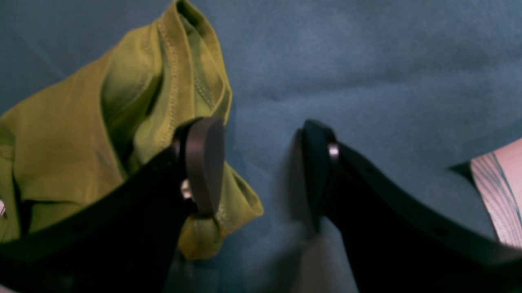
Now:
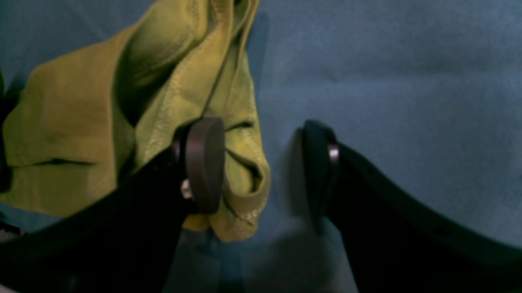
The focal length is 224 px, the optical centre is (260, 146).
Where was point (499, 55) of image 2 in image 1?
[408, 61]
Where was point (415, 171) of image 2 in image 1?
hidden
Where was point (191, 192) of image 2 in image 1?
on the gripper
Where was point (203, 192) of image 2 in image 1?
on the gripper
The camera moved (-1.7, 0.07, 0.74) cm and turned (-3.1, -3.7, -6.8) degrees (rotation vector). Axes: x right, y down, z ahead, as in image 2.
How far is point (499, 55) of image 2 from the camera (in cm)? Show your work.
Match in image 1: (408, 61)
Lens distortion: too large to triangulate
Estimated depth ~ 8.8 cm
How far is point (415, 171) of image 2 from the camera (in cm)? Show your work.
Match in image 1: hidden, so can't triangulate
Estimated depth ~ 10.1 cm
